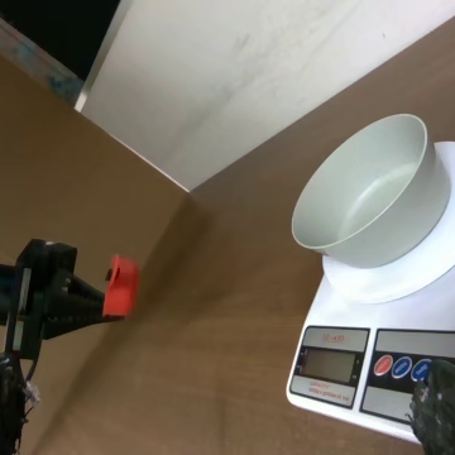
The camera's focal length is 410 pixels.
**Question:** Before the grasp: does the white bowl fit within a 200 millimetres grip aperture? Write 1 for yes and 0 for no.
**Answer:** 1

**Question:** Now determine: the white bowl or the scale, which is farther from the camera? Answer in a sentence.
**Answer:** Looking at the white bowl and the scale, the one further back is the white bowl.

